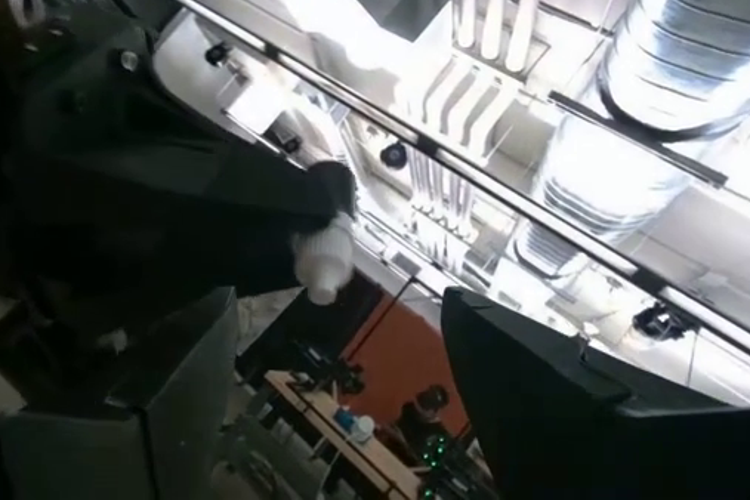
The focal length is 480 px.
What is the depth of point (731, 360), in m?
3.310
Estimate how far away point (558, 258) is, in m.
3.391
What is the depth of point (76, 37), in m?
0.108
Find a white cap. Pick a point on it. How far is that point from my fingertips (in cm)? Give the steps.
Where the fingertips would meet: pixel (351, 312), depth ≈ 10.9 cm
White cap: pixel (326, 249), depth ≈ 12.4 cm
Ahead = object depth - fingertip depth = 12.4 - 10.9 = 1.5 cm
Right of the fingertips ≈ -0.5 cm
Down from the fingertips ≈ -1.4 cm
Total distance = sqrt(ahead^2 + right^2 + down^2) = sqrt(1.5^2 + (-0.5)^2 + (-1.4)^2) = 2.1 cm
